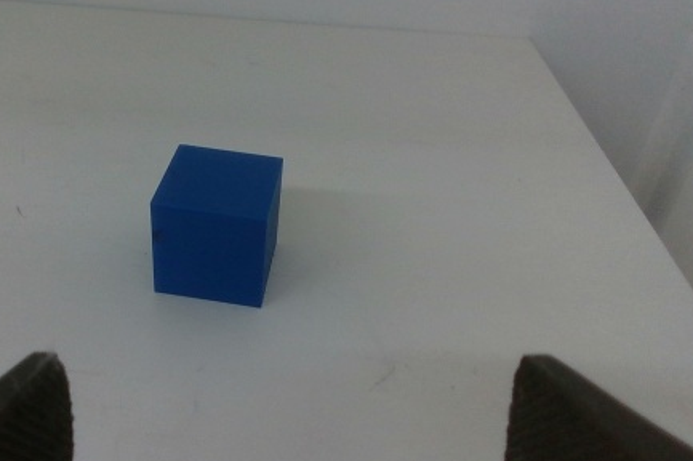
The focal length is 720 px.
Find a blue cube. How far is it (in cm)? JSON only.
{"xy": [215, 204], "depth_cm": 30.1}
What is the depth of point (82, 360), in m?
0.292
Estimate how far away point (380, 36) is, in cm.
60.7
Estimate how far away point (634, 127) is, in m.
0.647
